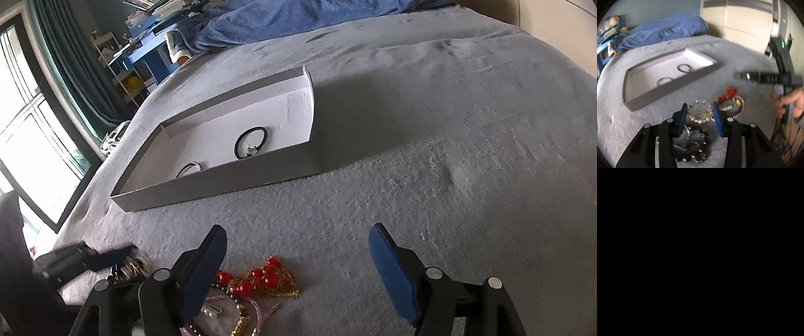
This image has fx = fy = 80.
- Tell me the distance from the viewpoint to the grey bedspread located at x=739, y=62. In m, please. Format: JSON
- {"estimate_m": 0.362}
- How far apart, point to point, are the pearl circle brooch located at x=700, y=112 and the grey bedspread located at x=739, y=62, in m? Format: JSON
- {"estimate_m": 0.354}
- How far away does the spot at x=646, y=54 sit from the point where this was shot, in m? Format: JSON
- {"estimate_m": 0.397}
